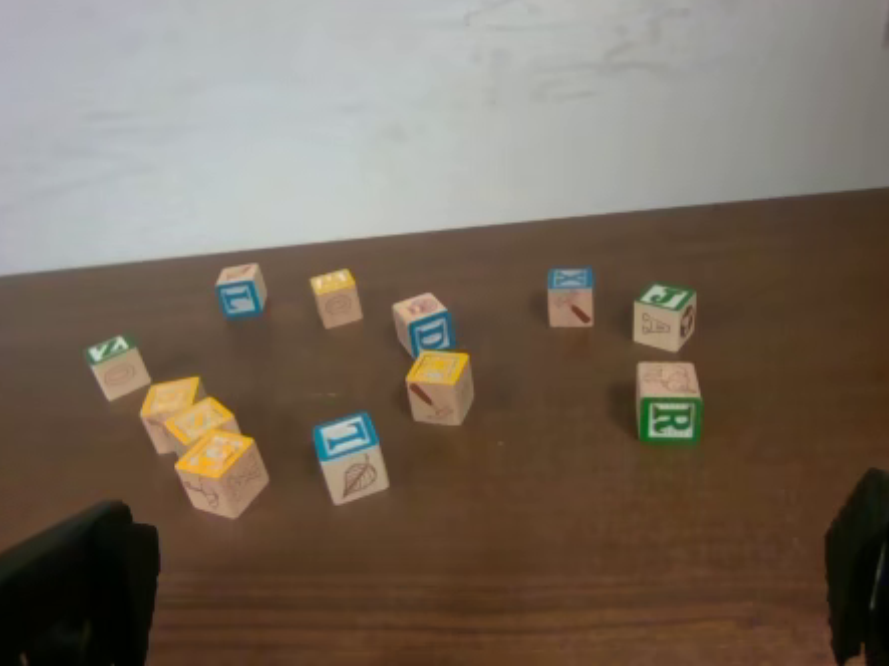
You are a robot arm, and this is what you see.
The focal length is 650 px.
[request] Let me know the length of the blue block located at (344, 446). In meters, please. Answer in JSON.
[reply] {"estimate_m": 0.04}
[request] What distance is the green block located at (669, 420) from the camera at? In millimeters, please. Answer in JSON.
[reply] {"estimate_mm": 336}
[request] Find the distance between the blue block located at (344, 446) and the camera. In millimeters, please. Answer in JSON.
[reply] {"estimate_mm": 328}
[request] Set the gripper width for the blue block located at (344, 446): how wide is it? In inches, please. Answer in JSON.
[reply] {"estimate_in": 1}
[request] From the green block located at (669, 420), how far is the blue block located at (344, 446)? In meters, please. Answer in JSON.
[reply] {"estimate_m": 0.17}
